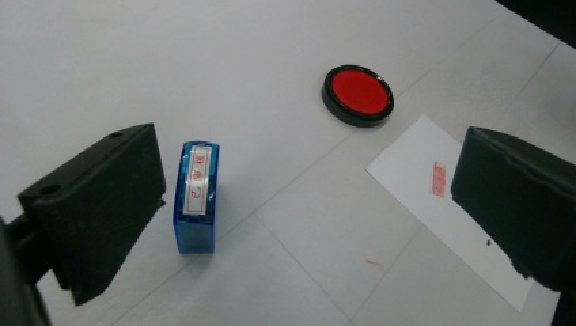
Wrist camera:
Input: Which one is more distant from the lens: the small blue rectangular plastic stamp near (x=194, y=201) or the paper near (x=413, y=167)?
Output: The paper is deeper.
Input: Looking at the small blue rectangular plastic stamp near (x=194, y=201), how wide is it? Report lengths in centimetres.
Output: Looks like 1.8 centimetres.
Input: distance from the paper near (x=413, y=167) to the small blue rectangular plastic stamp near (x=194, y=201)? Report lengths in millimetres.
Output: Approximately 194 millimetres.
